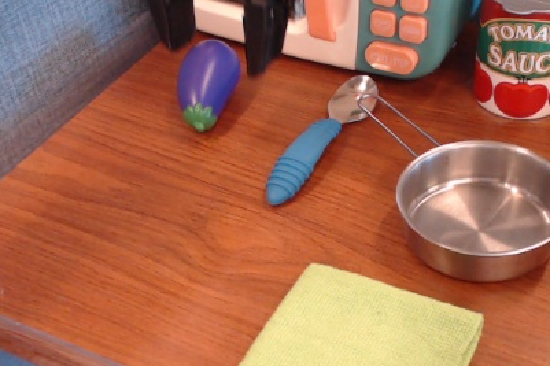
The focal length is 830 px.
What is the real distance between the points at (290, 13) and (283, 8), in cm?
0.4
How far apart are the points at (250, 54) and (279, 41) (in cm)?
2.4
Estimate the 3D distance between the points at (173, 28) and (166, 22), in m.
0.008
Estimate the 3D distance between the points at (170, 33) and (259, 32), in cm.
6.3
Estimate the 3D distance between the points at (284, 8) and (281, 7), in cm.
0.2
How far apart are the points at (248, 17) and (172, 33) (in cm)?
6.1
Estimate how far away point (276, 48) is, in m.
0.48
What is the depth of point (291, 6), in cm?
43.9
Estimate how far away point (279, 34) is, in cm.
47.4
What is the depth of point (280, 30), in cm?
47.1
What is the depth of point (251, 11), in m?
0.44
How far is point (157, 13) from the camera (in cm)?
46.9
